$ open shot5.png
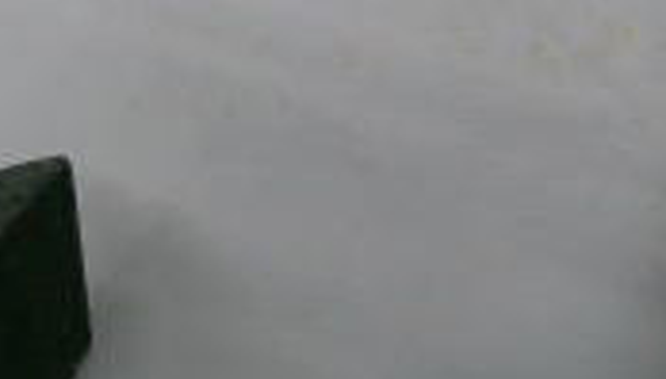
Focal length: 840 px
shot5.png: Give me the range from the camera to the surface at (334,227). 11.2 cm
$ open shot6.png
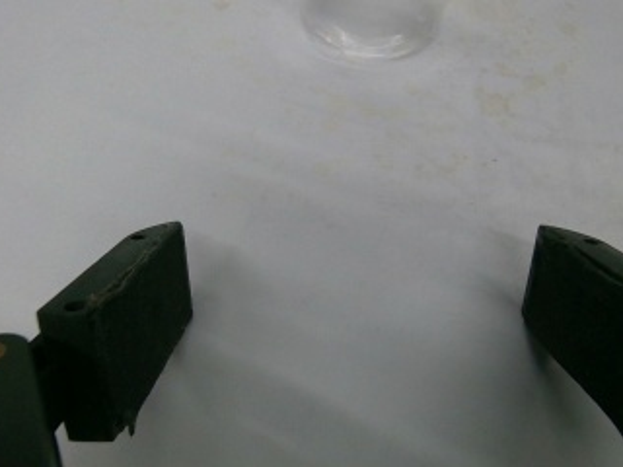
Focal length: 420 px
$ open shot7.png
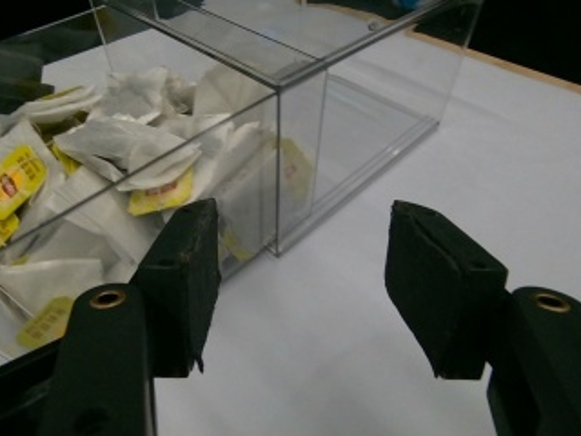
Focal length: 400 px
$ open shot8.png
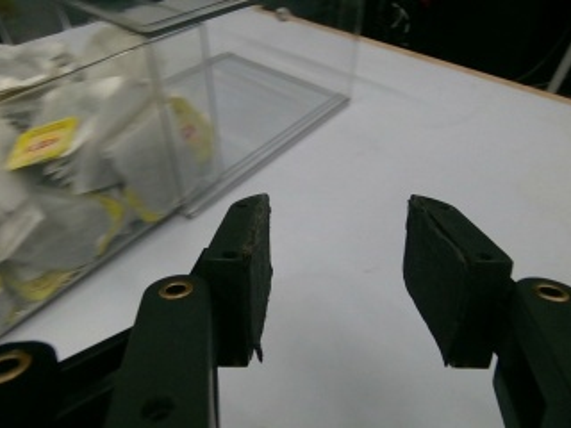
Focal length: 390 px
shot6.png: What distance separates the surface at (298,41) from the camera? 14.8 cm
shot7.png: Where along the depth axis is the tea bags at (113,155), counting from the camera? 16.9 cm
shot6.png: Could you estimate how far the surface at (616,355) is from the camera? 6.7 cm
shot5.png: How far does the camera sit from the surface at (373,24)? 12.6 cm
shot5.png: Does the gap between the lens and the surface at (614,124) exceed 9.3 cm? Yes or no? yes
